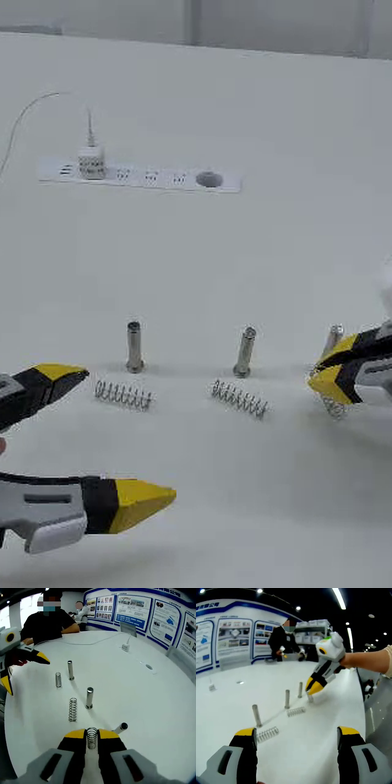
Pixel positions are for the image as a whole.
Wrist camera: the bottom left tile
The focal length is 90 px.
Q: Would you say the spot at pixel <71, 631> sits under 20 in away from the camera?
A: nope
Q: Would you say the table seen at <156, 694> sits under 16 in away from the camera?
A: yep
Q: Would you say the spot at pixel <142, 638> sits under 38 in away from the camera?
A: nope
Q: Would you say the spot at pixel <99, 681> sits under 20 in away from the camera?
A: yep
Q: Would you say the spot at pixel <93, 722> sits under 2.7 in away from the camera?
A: nope
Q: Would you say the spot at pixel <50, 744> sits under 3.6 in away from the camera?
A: nope
